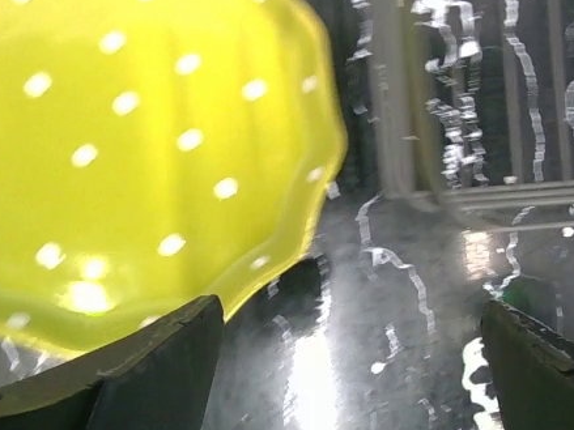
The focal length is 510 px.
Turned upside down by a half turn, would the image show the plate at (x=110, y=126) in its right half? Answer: yes
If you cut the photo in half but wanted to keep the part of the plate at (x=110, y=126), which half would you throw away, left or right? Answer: right
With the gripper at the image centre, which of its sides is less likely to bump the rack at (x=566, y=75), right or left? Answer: left
